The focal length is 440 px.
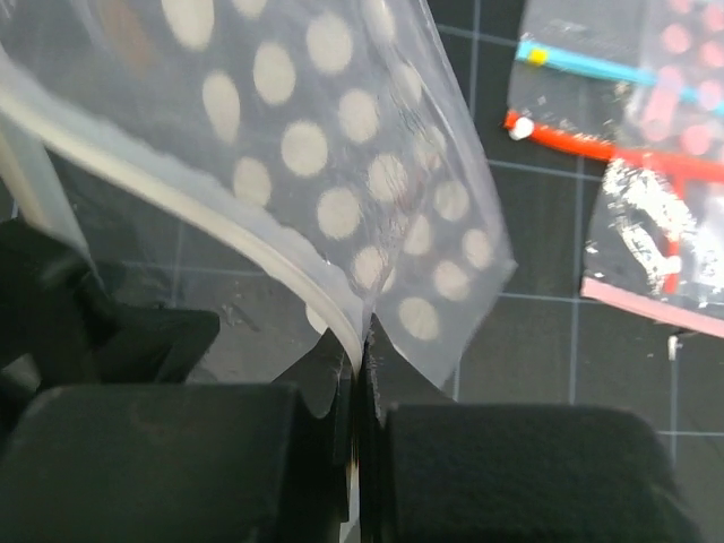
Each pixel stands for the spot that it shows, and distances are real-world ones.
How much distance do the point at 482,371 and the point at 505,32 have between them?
285mm

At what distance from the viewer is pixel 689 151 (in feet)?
1.271

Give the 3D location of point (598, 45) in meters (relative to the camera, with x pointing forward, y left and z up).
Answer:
(0.377, -0.202, 0.193)

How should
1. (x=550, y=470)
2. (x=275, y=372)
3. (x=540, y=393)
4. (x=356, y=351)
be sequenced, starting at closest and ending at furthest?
(x=550, y=470)
(x=356, y=351)
(x=275, y=372)
(x=540, y=393)

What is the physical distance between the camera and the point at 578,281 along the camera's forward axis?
374 millimetres

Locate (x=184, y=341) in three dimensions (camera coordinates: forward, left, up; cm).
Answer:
(17.9, 7.3, -2.9)

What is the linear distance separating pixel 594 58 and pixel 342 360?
0.398 m

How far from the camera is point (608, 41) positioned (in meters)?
0.378

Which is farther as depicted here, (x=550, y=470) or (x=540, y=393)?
(x=540, y=393)

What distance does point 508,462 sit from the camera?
3.1cm

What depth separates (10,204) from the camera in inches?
11.27

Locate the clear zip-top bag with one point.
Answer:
(339, 170)

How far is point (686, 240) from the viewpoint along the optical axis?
15.45 inches

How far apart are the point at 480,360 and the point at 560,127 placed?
0.683 ft

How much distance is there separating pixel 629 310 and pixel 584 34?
0.241 m

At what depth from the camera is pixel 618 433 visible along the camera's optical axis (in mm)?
33

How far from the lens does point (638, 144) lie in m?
0.381

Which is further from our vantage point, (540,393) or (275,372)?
(540,393)
